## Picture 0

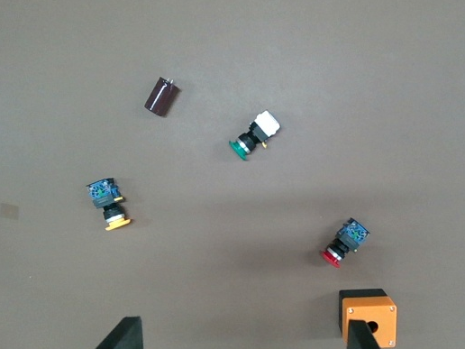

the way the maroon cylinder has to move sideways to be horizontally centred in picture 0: right.
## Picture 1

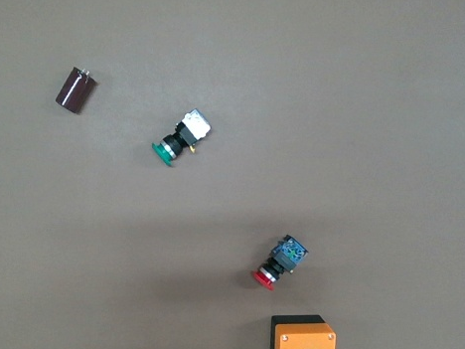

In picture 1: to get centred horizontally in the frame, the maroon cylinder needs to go right.
